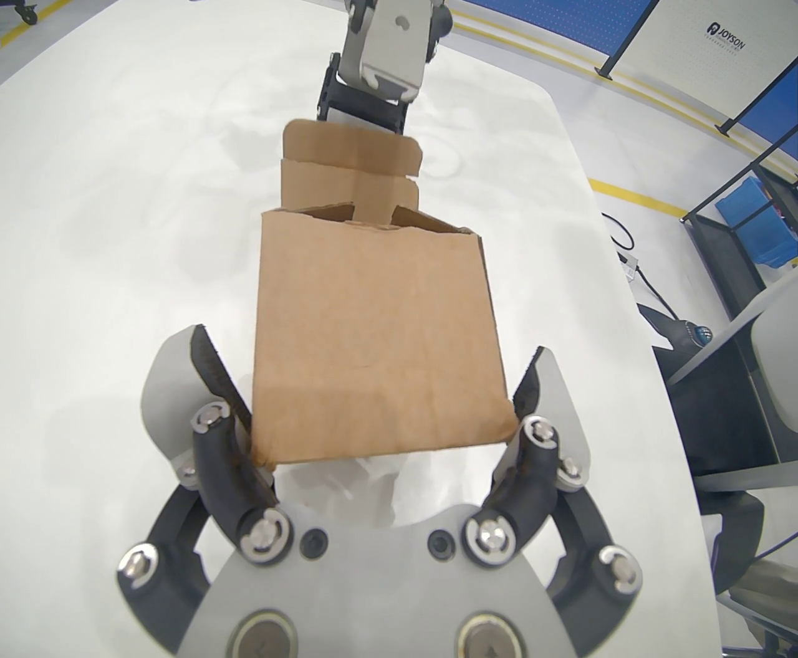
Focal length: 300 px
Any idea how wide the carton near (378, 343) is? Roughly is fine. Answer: 3 inches.
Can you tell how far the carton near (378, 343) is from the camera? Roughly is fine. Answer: 4 inches.
